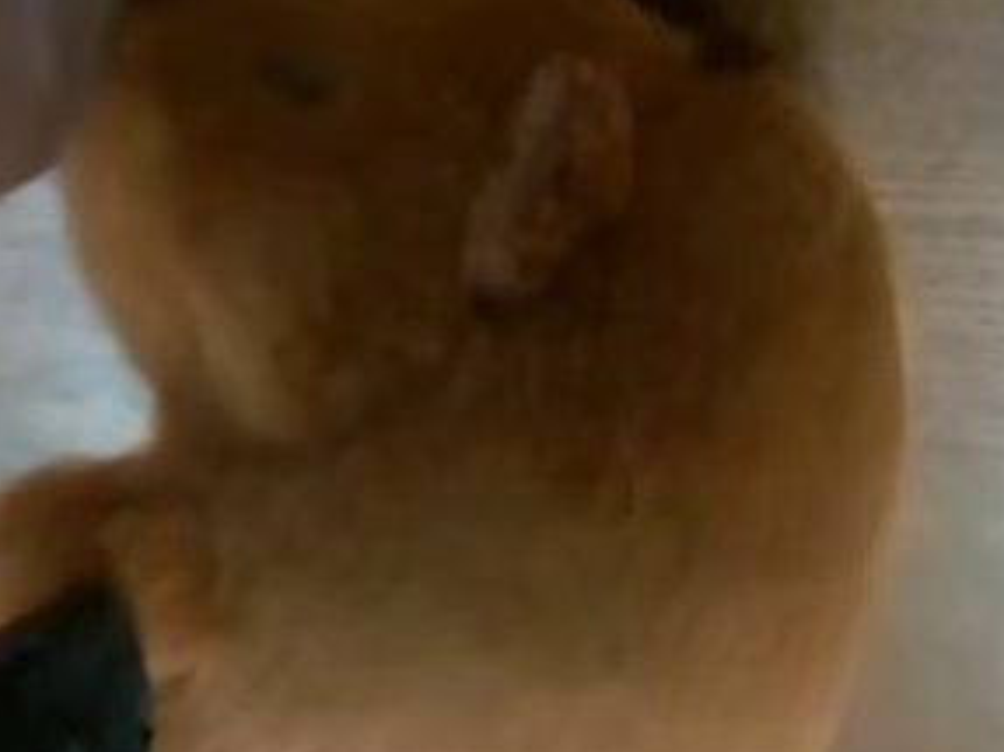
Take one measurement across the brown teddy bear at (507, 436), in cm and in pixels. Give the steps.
True size: about 7.1 cm
Endpoints: (120, 339), (883, 530)
Size in pixels = sqrt((883 - 120)^2 + (530 - 339)^2) = 787 px
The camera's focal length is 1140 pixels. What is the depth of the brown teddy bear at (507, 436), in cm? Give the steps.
Depth = focal length * true size / size in pixels = 1140 * 7.1 / 787 = 10.3 cm
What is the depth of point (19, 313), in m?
0.184
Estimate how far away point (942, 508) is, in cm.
16.3
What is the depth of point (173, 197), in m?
0.092
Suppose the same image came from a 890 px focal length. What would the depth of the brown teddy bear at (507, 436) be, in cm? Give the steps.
Depth = focal length * true size / size in pixels = 890 * 7.1 / 787 = 8.0 cm
